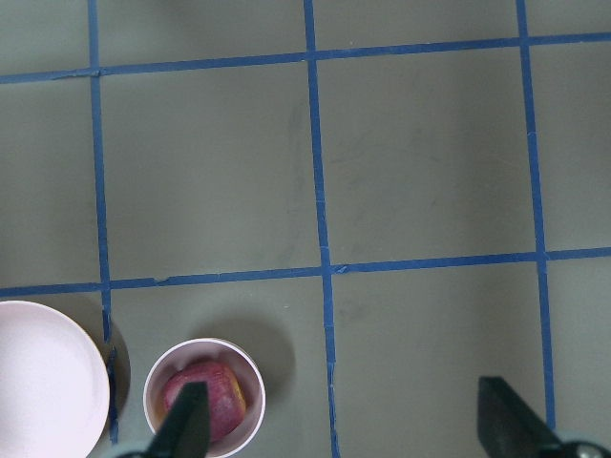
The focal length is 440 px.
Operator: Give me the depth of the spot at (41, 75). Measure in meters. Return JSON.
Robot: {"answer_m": 0.492}
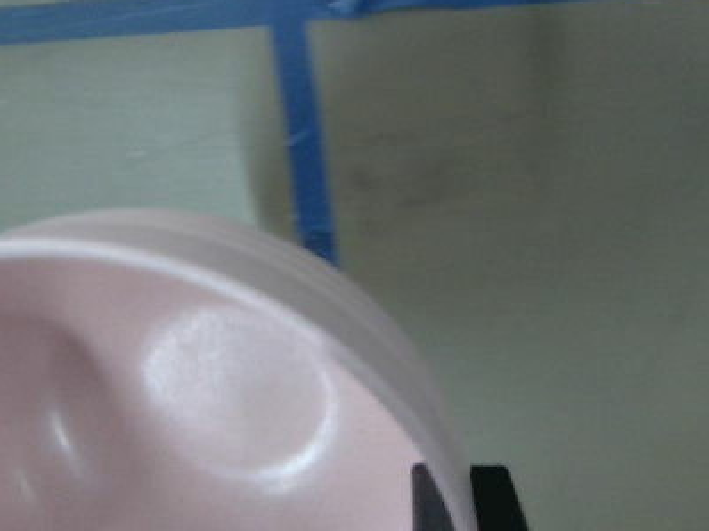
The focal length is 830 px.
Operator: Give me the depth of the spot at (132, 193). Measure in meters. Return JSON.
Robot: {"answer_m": 0.234}
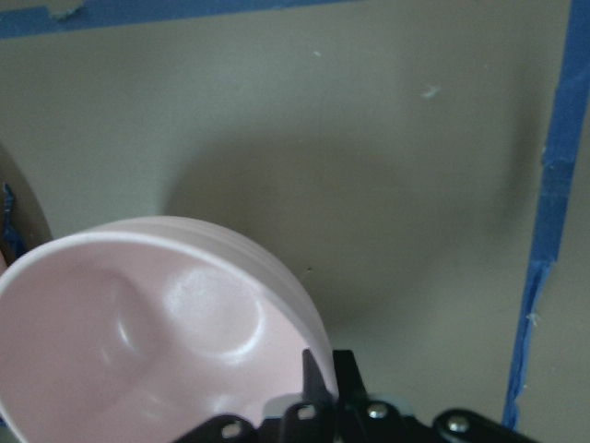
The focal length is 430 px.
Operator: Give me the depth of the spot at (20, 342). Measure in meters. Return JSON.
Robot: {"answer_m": 0.150}
